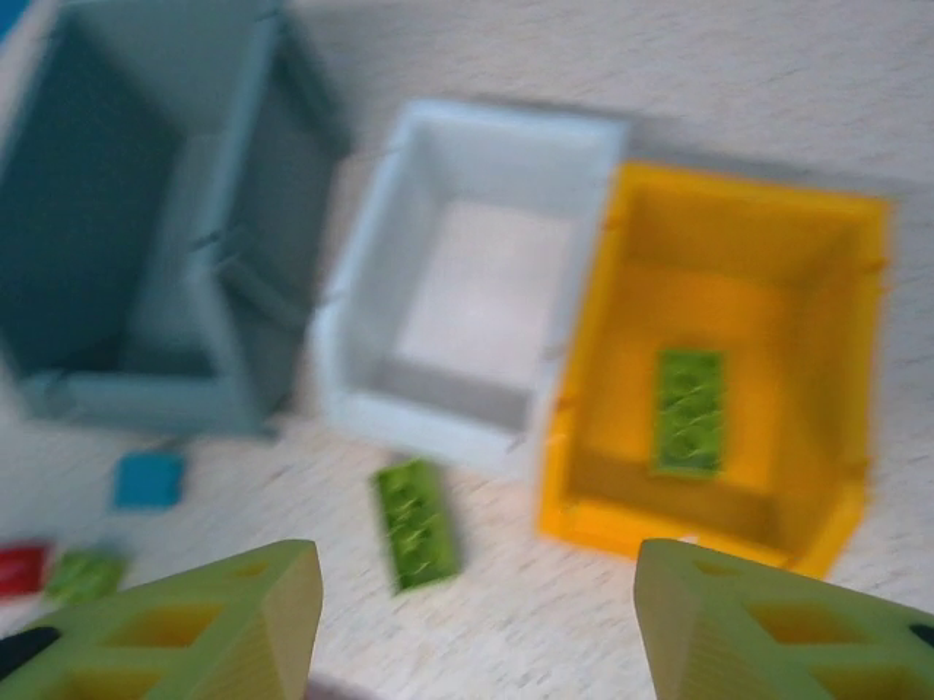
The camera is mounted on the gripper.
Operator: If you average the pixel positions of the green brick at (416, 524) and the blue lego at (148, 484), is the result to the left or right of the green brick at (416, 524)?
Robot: Left
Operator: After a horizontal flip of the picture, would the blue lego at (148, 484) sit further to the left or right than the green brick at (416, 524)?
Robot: Right
